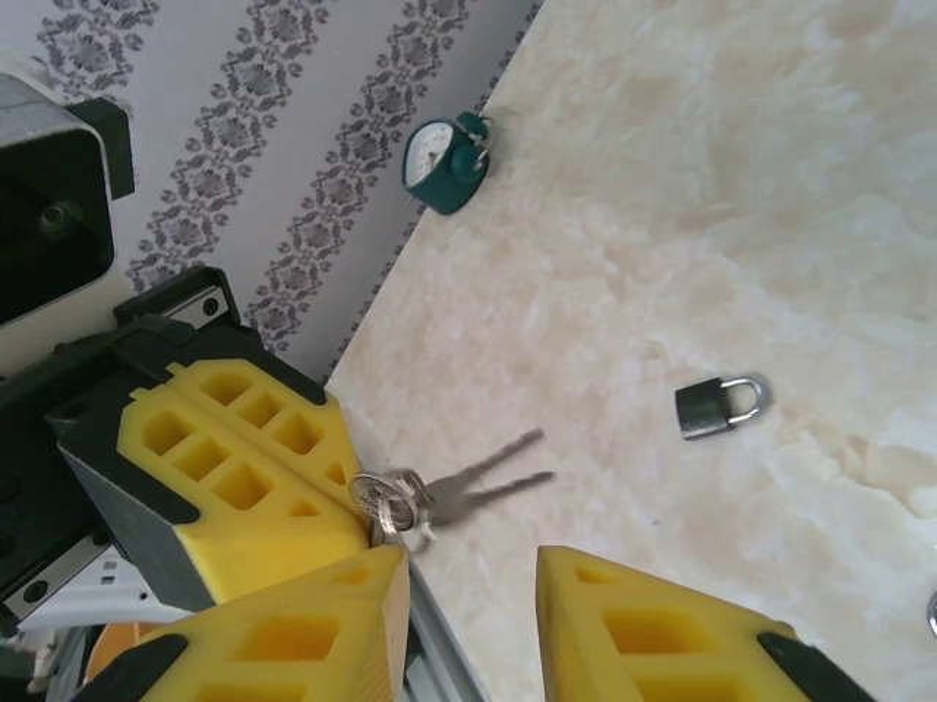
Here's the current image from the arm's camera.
The small dark lock at [704, 408] sits 0.278 m from the gripper's fingertips.
